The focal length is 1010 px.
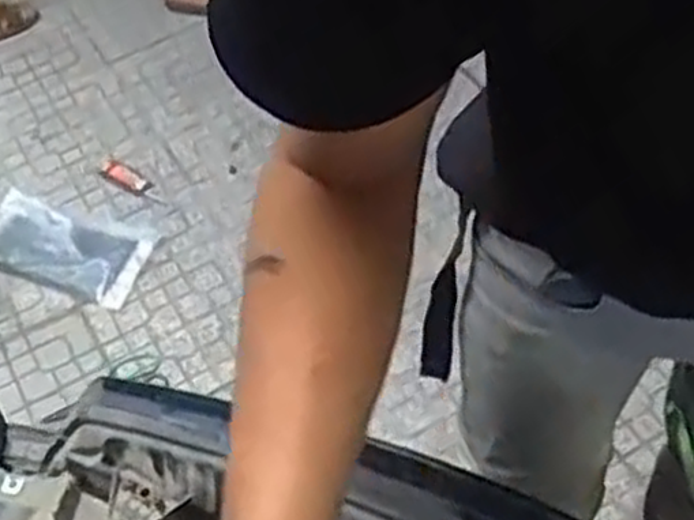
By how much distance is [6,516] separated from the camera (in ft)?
2.332

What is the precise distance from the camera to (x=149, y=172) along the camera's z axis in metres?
1.937

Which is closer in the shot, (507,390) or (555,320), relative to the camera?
(555,320)

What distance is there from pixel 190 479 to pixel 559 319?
28.1 centimetres

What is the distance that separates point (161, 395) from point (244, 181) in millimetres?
1180

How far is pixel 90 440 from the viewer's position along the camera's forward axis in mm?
748

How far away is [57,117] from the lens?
2.050 meters

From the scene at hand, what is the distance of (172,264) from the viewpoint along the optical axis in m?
1.785

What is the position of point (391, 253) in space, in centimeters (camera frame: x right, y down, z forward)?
(2.1, -0.3, 47.6)

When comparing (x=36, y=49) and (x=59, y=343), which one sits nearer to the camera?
(x=59, y=343)

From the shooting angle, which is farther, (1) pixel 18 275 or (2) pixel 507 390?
(1) pixel 18 275

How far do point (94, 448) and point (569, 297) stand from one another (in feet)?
1.198

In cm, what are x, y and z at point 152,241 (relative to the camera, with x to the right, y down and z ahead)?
(-34.7, -3.3, 179.4)

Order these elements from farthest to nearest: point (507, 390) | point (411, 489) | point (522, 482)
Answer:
point (522, 482) > point (507, 390) > point (411, 489)

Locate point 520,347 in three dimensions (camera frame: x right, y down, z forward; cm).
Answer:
(11.9, 6.1, 70.3)

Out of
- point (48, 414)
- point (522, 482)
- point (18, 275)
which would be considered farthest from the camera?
point (18, 275)

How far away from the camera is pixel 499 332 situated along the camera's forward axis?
708mm

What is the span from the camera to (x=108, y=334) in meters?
1.720

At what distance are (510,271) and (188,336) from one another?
1122mm

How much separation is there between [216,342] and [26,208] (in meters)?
0.502

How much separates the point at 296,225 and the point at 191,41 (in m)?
1.767

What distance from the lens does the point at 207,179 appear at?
6.309 ft

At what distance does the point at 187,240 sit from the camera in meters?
1.810
